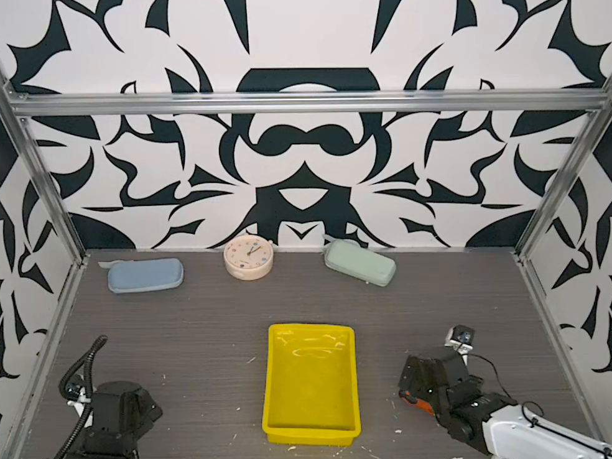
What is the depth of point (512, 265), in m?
1.22
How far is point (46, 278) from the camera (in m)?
1.13
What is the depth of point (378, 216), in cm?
120.1
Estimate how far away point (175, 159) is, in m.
1.08
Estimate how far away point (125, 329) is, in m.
1.15
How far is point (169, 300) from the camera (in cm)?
114.8
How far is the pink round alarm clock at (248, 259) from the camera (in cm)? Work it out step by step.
Endpoints: (222, 259), (274, 259)
True span ≈ 13.1 cm
Apparent span = 274 - 222 = 52 px
Focal length ≈ 470 px
Distance from the camera = focal length · true span / apparent span = 470 · 13.1 / 52 = 118.4 cm
